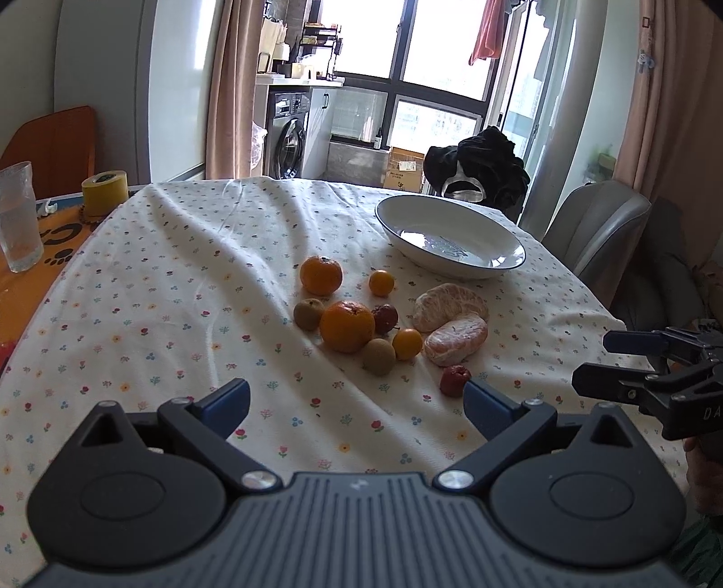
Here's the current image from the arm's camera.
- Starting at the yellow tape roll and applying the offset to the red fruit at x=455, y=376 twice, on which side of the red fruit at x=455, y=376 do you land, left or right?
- Right.
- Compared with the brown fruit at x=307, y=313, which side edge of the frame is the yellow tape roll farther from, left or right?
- Right.
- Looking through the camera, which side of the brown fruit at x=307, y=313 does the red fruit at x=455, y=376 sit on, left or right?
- Right.
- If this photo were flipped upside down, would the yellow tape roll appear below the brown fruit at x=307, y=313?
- Yes.
